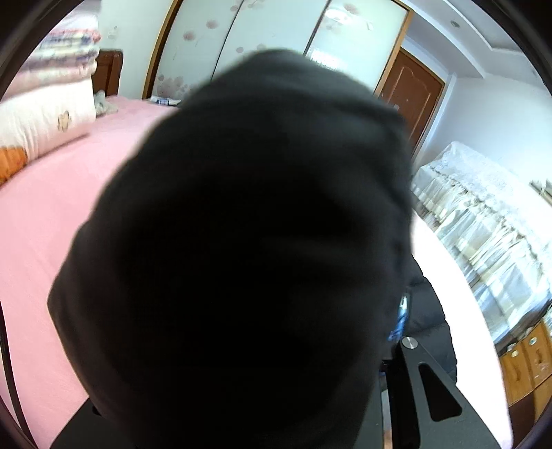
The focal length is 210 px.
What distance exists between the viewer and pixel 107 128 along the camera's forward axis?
486 millimetres

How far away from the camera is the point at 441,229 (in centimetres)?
107.5

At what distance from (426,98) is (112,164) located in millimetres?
3119

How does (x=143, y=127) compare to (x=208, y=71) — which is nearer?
(x=143, y=127)

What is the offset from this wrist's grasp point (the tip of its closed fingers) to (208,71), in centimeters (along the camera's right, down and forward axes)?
(-56.8, -145.0, 125.1)

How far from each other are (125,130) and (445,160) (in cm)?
211.9

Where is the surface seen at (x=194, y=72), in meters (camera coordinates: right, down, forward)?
(-0.703, -1.437, 1.373)

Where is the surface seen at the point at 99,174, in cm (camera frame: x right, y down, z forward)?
(-34.5, -11.9, 30.0)

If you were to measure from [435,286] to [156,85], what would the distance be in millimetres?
2395

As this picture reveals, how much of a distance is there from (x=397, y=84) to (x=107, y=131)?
109.63 inches

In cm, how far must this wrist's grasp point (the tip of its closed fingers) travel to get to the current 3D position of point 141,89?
225.6

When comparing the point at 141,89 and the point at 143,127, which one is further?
the point at 141,89

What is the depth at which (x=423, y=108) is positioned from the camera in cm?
184.7

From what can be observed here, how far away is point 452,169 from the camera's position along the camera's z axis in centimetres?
119.3

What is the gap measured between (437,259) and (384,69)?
183.2 cm

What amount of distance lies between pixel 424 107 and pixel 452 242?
2.05 meters

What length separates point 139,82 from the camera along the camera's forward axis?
1.28 m

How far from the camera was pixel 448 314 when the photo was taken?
1.099 ft

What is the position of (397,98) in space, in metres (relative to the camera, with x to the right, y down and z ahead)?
(1.481, -1.643, 1.858)

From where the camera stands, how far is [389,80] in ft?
5.67

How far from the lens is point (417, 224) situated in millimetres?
711

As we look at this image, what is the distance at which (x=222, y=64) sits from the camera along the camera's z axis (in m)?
1.34
